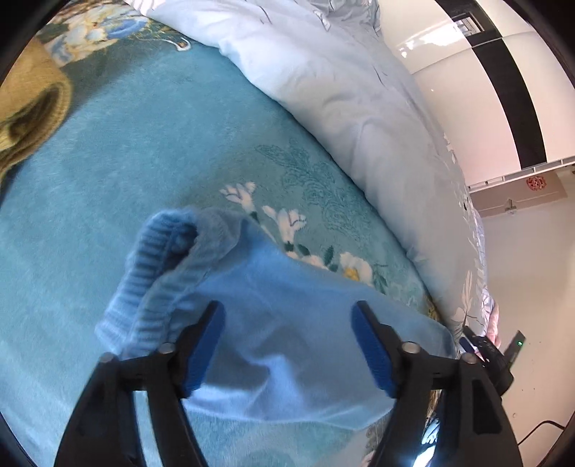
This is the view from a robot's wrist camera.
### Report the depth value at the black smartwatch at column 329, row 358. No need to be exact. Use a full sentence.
I don't see the black smartwatch anywhere in the frame.

### What's the range from the camera to the spot at pixel column 240, row 209? No need to be exact. Tell me briefly.
20cm or so.

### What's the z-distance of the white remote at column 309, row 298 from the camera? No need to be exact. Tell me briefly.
I don't see a white remote.

### Distance between the spot at pixel column 280, row 396 and the teal floral bedspread at column 143, row 161 please
No need to be exact. Tell me briefly.
I get 23cm.

